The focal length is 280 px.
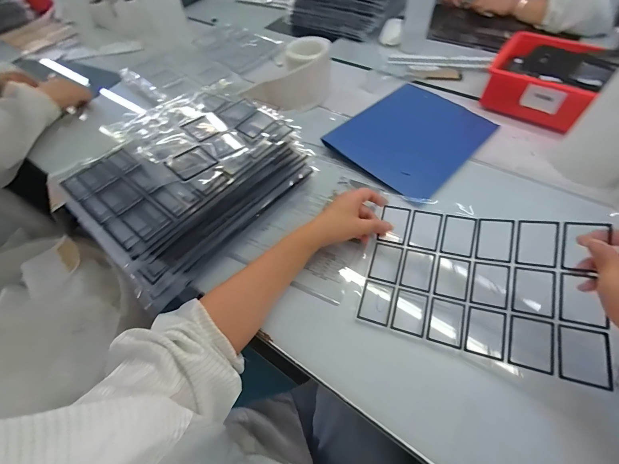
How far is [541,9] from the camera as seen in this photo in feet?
2.675

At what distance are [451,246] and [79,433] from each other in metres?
0.444

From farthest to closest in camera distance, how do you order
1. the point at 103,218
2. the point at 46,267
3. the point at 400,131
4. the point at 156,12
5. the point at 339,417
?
the point at 156,12
the point at 46,267
the point at 400,131
the point at 339,417
the point at 103,218

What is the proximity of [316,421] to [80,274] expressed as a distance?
2.288 feet

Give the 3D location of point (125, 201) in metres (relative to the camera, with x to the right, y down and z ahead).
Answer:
(-0.249, -0.041, 0.385)

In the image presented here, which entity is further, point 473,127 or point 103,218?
point 473,127

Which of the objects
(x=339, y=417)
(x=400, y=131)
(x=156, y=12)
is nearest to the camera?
(x=339, y=417)

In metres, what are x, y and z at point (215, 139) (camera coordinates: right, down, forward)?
(-0.142, -0.140, 0.431)

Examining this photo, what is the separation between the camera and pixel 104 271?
761 millimetres

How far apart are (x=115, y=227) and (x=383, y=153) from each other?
1.685ft

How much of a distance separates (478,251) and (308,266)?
0.250 m

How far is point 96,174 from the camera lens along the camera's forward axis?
42.8 cm

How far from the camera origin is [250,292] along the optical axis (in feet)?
1.204

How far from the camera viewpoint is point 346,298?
0.419 metres

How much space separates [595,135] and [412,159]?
0.974ft

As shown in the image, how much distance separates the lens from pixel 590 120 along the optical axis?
491 millimetres

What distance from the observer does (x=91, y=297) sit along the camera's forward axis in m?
0.764

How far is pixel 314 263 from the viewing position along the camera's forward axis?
1.497ft

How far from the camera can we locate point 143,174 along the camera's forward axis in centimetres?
40.1

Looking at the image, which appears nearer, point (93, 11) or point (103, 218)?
point (103, 218)

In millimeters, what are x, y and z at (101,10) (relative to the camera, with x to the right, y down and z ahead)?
(-736, -782, 1003)

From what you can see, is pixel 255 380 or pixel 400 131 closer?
pixel 255 380

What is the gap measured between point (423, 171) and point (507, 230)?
0.825 ft
